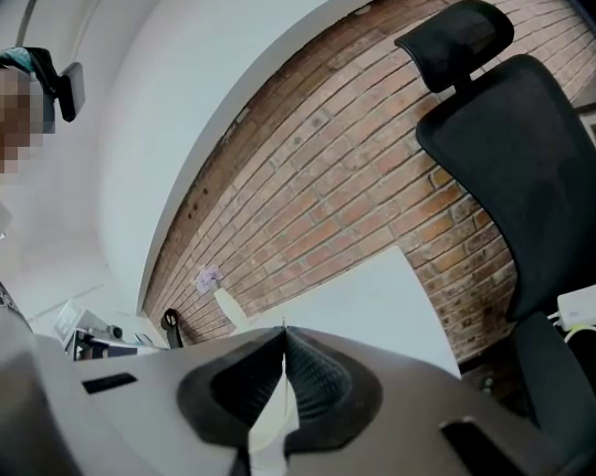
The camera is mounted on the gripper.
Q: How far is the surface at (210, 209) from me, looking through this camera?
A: around 74.7 centimetres
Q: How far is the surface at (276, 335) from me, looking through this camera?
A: around 9.4 centimetres
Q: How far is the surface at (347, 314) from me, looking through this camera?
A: around 35.0 centimetres
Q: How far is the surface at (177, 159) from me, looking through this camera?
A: around 55.6 centimetres
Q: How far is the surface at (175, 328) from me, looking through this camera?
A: around 113.3 centimetres
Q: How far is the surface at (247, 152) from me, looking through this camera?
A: around 60.5 centimetres
